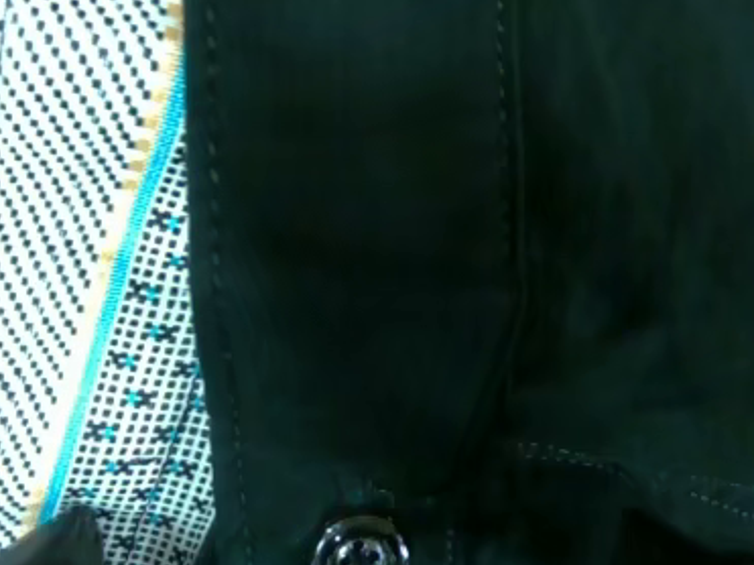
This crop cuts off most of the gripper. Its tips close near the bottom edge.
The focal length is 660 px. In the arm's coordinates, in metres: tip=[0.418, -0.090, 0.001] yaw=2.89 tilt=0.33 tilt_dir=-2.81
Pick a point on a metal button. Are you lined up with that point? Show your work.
Metal button: pixel (358, 561)
Spot straight below the gripper: (336, 495)
Gap right in the picture ≈ 0.004 m
Gap up in the picture ≈ -0.013 m
Picture right, in the arm's axes = (cos(yaw), sin(yaw)) = (cos(2.89), sin(2.89)) = (-0.969, 0.249)
Picture up, in the arm's axes = (-sin(yaw), cos(yaw)) = (-0.249, -0.969)
Move = gap right · picture right + gap up · picture up = 0.004 · (-0.969, 0.249) + (-0.013) · (-0.249, -0.969) = (-0.001, 0.014) m
Goal = tip + move = (0.418, -0.090) + (-0.001, 0.014) = (0.417, -0.076) m
Length of the move = √((-0.001)² + 0.014²) = 0.014 m
Lined up (within 0.02 m)? 0.014 < 0.02, so yes
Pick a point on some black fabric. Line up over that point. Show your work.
Black fabric: pixel (602, 171)
Spot straight below the gripper: (336, 495)
Gap right in the picture ≈ 0.049 m
Gap up in the picture ≈ 0.050 m
Picture right, in the arm's axes = (cos(yaw), sin(yaw)) = (cos(2.89), sin(2.89)) = (-0.969, 0.249)
Picture up, in the arm's axes = (-sin(yaw), cos(yaw)) = (-0.249, -0.969)
Move = gap right · picture right + gap up · picture up = 0.049 · (-0.969, 0.249) + 0.050 · (-0.249, -0.969) = (-0.060, -0.036) m
Goal = tip + move = (0.418, -0.090) + (-0.060, -0.036) = (0.358, -0.126) m
Length of the move = √((-0.060)² + (-0.036)²) = 0.070 m
Lined up to begin with (within 0.02 m)? 0.070 ≥ 0.02, so no
